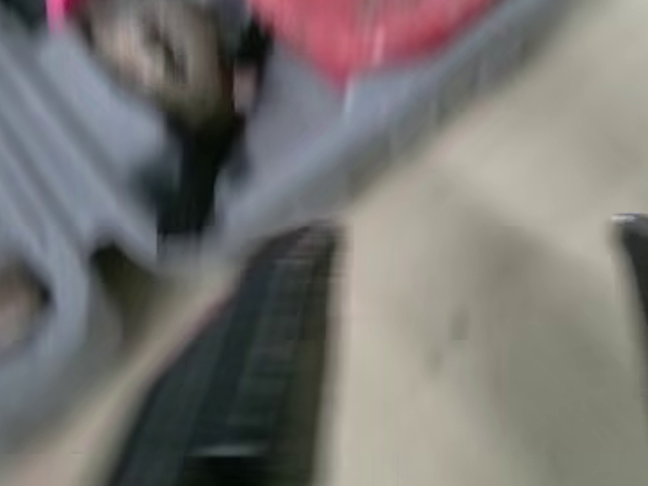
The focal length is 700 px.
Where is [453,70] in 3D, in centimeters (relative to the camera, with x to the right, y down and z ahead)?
(2.6, -3.5, 13.8)

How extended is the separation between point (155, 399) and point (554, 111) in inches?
4.12

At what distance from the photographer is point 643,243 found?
3.56 inches

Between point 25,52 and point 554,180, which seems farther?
point 25,52

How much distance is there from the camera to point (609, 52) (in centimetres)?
14.2

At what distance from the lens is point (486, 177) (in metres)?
0.138

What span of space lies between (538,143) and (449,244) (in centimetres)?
2.9

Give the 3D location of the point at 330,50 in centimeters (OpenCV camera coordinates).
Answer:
(0.1, -4.1, 14.7)

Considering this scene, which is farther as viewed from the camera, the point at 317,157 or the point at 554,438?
the point at 317,157

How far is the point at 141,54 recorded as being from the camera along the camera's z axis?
16.1cm

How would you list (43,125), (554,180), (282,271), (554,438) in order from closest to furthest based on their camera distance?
(282,271) < (554,438) < (554,180) < (43,125)

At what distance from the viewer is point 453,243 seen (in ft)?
0.442

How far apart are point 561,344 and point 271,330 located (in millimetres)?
70

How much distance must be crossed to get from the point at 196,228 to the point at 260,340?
0.229 feet

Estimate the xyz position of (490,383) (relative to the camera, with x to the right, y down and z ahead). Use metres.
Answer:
(0.029, 0.025, 0.122)

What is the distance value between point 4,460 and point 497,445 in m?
0.090

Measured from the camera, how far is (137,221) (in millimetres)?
139

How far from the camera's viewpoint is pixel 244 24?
6.42 inches

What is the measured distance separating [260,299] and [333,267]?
29 millimetres

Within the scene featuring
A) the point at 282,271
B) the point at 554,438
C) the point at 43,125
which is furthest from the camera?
the point at 43,125

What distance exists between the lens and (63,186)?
147mm

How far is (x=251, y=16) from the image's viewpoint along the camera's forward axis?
6.42 inches

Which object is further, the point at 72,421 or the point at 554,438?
the point at 72,421
